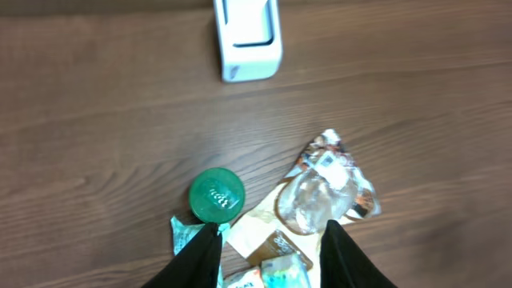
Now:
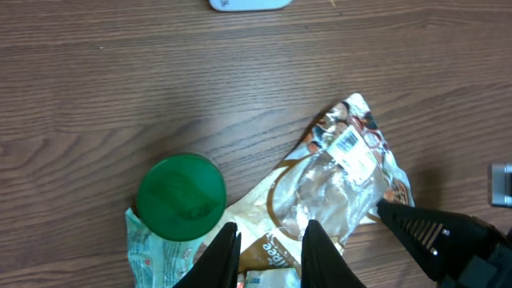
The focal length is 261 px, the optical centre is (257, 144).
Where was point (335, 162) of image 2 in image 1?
[319, 175]
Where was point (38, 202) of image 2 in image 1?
[106, 218]
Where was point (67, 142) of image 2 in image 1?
[128, 174]
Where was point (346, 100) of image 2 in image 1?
[323, 134]
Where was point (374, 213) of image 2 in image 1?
[351, 214]
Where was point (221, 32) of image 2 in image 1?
[230, 95]
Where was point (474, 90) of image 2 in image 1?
[410, 122]
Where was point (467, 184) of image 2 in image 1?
[420, 190]
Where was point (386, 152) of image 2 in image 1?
[354, 168]
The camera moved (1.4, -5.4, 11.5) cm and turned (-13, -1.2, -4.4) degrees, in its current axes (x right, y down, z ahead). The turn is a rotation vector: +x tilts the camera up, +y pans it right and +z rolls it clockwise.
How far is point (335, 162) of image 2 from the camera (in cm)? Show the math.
Match in image 1: (319, 175)
Lens distortion: small
With the camera's turn undone = (319, 175) rotated by (13, 1.2, 4.4) degrees = (324, 120)
Shift in y = 120 - 162 = -42 px
Pixels from centre = 120 - 144 = -24 px
Depth = (focal length * move down - pixels from centre * move ahead) / shift = (261 * (-5.4) - (-24) * 11.5) / (-42) = (-1409.4 - (-276)) / (-42) = -1133.4 / (-42) = 27.0 cm
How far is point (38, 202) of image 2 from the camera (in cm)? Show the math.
Match in image 1: (106, 218)
Lens distortion: small
With the camera's turn undone = (106, 218) rotated by (13, 1.2, 4.4) degrees = (115, 146)
Shift in x = 115 - 38 = 77 px
Pixels from centre = 115 - 257 = -142 px
Depth = (focal length * move right - pixels from centre * move ahead) / shift = (261 * 1.4 - (-142) * 11.5) / 77 = (365.4 - (-1633)) / 77 = 1998.4 / 77 = 26.0 cm
